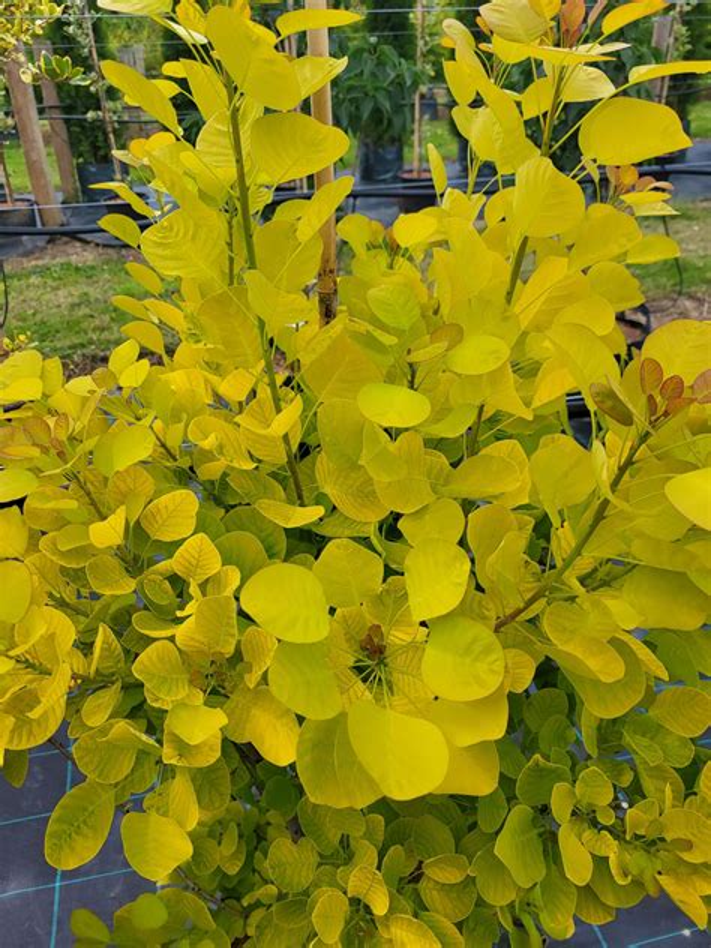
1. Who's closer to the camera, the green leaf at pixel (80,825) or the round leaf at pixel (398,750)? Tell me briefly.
It looks like the round leaf is nearer.
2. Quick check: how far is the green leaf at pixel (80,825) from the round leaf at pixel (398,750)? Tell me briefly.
They're about 10.5 inches apart.
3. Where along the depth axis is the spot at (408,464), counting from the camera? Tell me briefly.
That's 34.4 inches.
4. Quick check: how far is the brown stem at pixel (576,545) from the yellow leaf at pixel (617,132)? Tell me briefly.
Approximately 11.1 inches.
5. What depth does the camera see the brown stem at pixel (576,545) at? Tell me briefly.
The brown stem at pixel (576,545) sits about 31.7 inches away.
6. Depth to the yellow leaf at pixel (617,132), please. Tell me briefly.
It's about 33.4 inches away.
